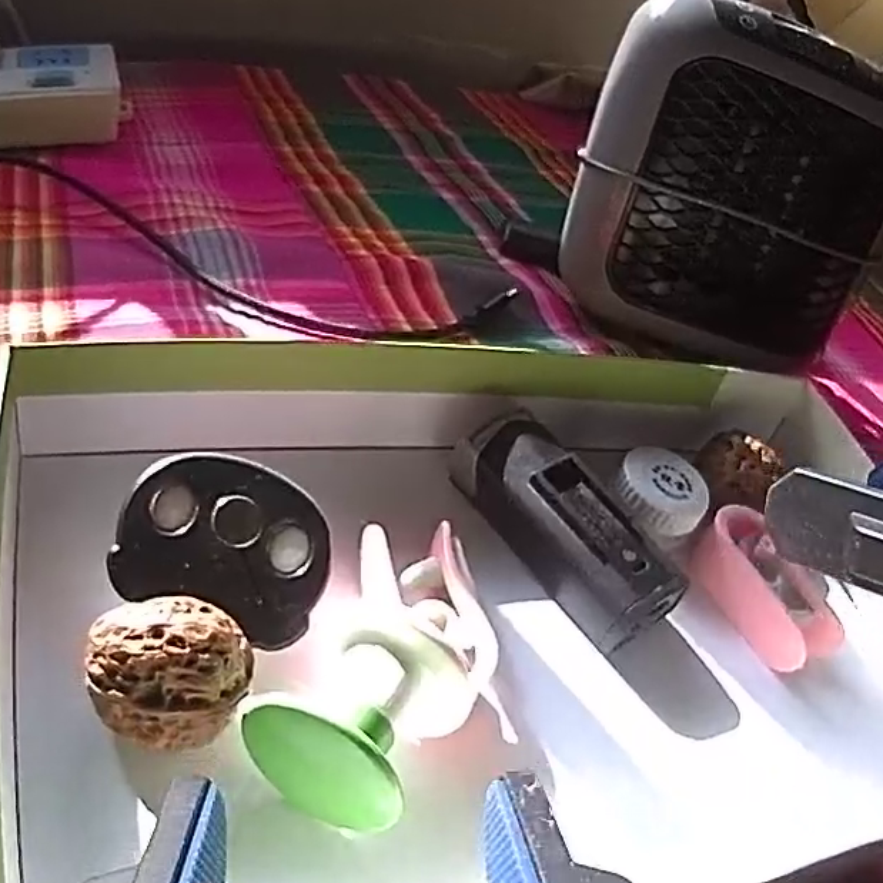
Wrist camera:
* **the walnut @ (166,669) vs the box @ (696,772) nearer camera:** the walnut
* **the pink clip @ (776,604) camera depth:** 209 millimetres
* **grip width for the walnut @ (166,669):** 30 millimetres
